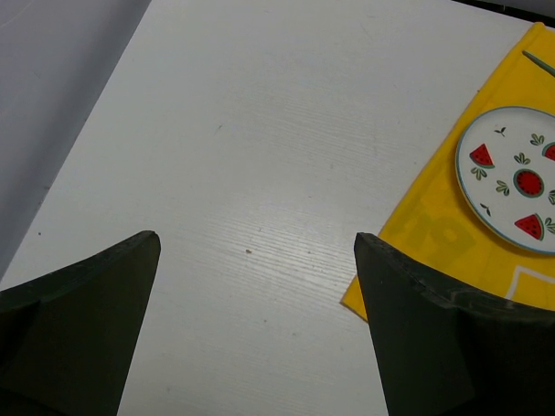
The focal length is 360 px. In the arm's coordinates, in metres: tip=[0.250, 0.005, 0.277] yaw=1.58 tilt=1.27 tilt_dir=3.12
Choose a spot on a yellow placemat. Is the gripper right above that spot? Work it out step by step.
Yellow placemat: at (432, 226)
Spot straight below the gripper: (239, 305)
Error right in the picture ~ 0.234 m
Error up in the picture ~ 0.096 m
Picture right, in the arm's axes = (cos(yaw), sin(yaw)) = (cos(1.58), sin(1.58)) = (-0.009, 1.000)
Picture up, in the arm's axes = (-sin(yaw), cos(yaw)) = (-1.000, -0.009)
Move = error right * picture right + error up * picture up = 0.234 * (-0.009, 1.000) + 0.096 * (-1.000, -0.009) = (-0.098, 0.233) m
New position = tip + move = (0.250, 0.005) + (-0.098, 0.233) = (0.152, 0.238) m
Distance to move = sqrt((-0.098)**2 + 0.233**2) = 0.253 m
Lined up (within 0.02 m)? 0.253 >= 0.02, so no
